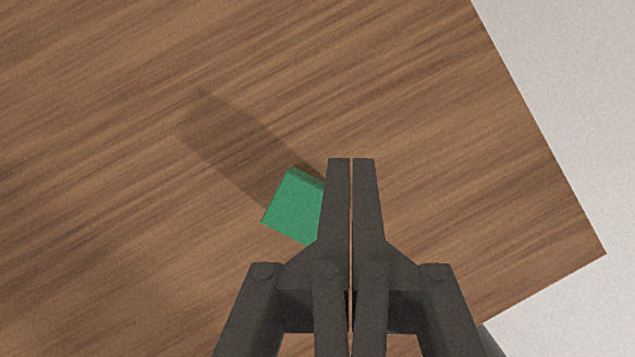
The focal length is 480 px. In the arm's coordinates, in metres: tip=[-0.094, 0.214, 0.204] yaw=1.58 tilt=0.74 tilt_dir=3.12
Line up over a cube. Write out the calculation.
Cube: pixel (295, 206)
Spot straight below the gripper: (342, 145)
Offset right in the picture: about -0.034 m
Offset up in the picture: about -0.043 m
Picture right, in the arm's axes = (cos(yaw), sin(yaw)) = (cos(1.58), sin(1.58)) = (-0.009, 1.000)
Picture up, in the arm's axes = (-sin(yaw), cos(yaw)) = (-1.000, -0.009)
Move = offset right * picture right + offset up * picture up = -0.034 * (-0.009, 1.000) + (-0.043) * (-1.000, -0.009) = (0.043, -0.034) m
New position = tip + move = (-0.094, 0.214) + (0.043, -0.034) = (-0.051, 0.180) m
Length of the move = sqrt(0.043^2 + (-0.034)^2) = 0.055 m
Lined up before the move (within 0.02 m)? 0.055 >= 0.02, so no
